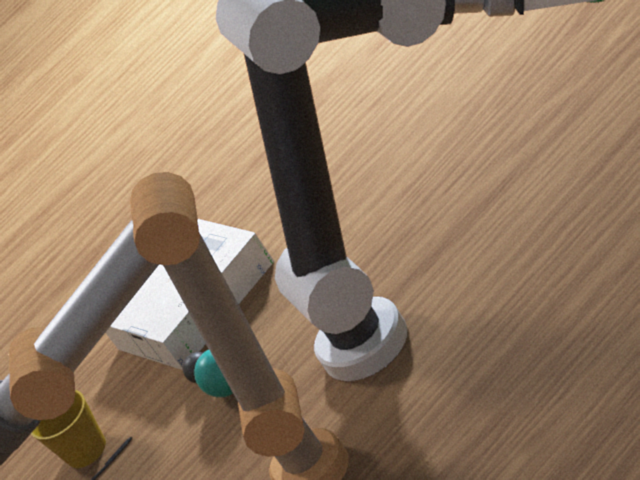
Prompt: Which is nearer to the camera, would you say: the surface at column 100, row 325 or the surface at column 560, row 127?
Response: surface at column 100, row 325

Prompt: What's the depth of the cup located at column 73, row 434 in this frame in m? Roughly is fine. Leave out the unit.
Response: 3.1

Prompt: If I'm looking through this camera, how far away is the surface at column 244, row 231 in m? Roughly is fine. Leave out the unit.
Response: 3.2

Prompt: For the log: distance between the surface at column 100, row 325 and the cup located at column 73, row 434 in m? Roughly is fine. Leave out the unit.
Response: 0.5

Prompt: please estimate depth for the surface at column 268, row 223
(in m) Roughly is fine. Leave out the unit.
Response: 3.3

